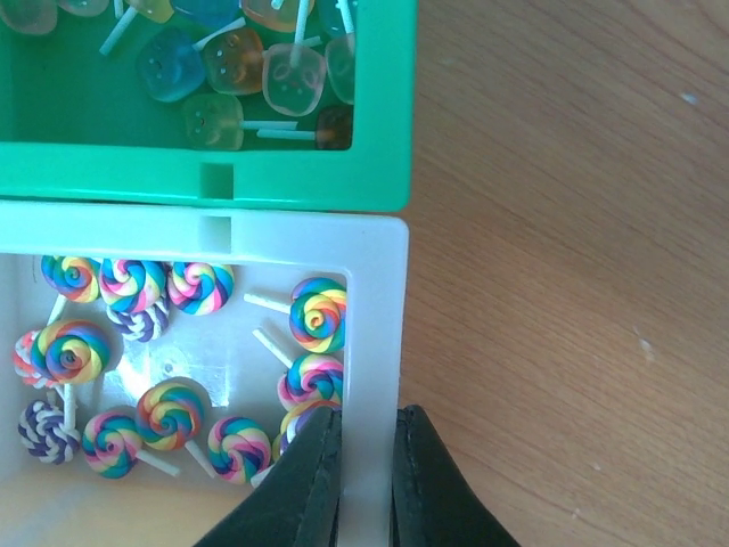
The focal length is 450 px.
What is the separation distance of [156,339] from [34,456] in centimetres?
7.0

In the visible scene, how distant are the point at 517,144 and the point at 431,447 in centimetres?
11.7

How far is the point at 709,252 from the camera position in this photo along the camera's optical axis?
149mm

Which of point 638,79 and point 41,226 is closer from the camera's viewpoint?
point 41,226

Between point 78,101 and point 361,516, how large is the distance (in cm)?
17.3

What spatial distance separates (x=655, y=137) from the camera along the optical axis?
0.15 metres

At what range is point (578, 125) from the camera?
0.15 meters

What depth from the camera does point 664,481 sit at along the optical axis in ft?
0.52

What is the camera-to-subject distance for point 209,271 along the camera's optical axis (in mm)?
156

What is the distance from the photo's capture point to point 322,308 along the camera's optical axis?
15.0cm

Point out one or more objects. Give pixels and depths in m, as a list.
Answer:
- white bin (376, 284): 0.080 m

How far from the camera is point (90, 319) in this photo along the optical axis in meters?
0.17

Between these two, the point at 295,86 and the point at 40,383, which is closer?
the point at 295,86

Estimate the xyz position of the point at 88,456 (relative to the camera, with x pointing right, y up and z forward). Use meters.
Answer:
(-0.107, -0.071, 0.170)

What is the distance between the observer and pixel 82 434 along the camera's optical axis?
0.17m

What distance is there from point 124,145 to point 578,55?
6.39 inches

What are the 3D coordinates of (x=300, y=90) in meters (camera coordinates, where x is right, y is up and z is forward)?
(-0.022, 0.061, 0.148)
